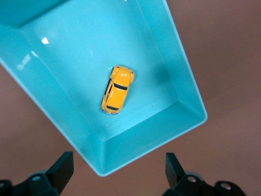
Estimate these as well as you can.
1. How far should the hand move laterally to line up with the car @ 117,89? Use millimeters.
Roughly 17 mm to the left for the car @ 117,89.
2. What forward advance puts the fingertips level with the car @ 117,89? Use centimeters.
Approx. 16.7 cm.
